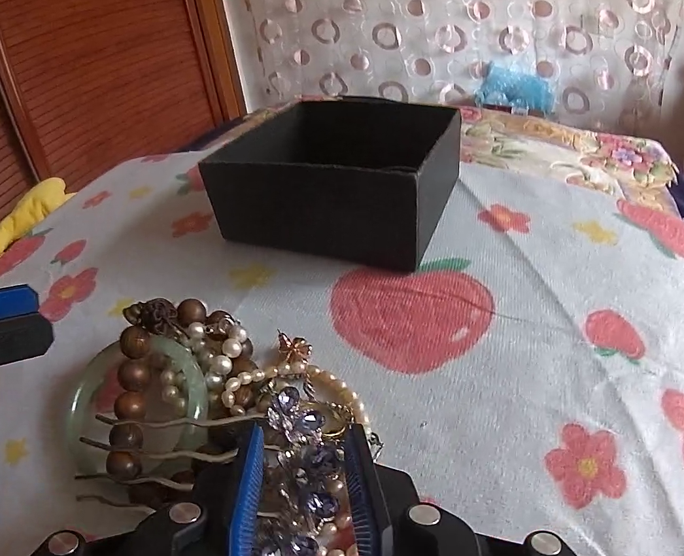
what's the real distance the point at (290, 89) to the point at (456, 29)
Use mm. 982
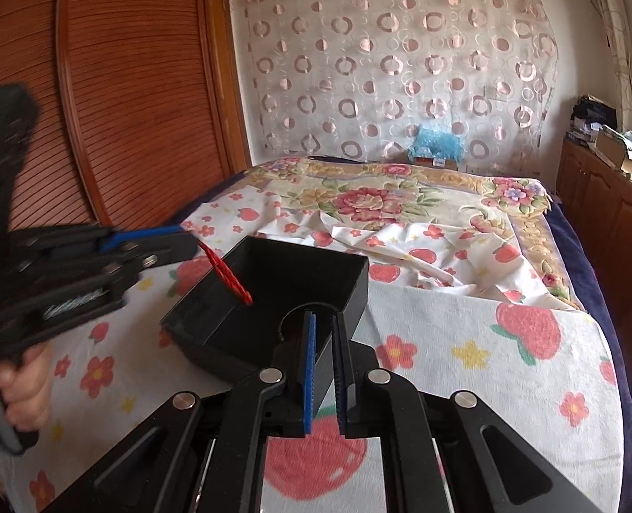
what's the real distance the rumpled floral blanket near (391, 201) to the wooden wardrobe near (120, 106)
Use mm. 1075
